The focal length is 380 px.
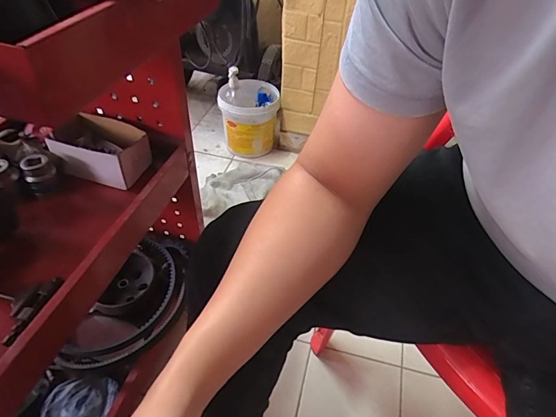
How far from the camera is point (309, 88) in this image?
3.839 ft

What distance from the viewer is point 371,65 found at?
0.26 meters

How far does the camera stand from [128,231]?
1.782 ft

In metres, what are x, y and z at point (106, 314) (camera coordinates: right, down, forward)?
(-0.318, 0.197, 0.717)

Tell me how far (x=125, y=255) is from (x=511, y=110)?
0.49 metres

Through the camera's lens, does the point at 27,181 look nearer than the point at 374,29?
No

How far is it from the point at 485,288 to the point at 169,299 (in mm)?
558

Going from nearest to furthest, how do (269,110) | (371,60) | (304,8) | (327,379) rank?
(371,60) < (327,379) < (304,8) < (269,110)

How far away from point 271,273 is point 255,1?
1112 millimetres

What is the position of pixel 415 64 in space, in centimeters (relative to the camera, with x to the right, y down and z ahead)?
(8.7, -9.1, 24.4)

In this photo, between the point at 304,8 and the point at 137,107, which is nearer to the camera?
the point at 137,107

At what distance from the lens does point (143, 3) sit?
305 mm

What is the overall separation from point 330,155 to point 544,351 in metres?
0.26

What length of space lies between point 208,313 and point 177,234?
59.3cm

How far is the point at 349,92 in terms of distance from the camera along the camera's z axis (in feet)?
0.95

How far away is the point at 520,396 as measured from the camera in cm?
34.7

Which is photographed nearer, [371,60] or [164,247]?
[371,60]

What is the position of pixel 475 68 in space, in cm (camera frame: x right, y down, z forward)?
(11.2, -8.0, 21.8)

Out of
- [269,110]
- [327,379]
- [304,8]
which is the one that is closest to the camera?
[327,379]

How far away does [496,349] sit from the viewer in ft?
1.29

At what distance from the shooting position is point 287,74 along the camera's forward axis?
116.5 centimetres

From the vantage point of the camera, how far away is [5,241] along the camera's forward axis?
536mm

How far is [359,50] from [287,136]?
1055 millimetres
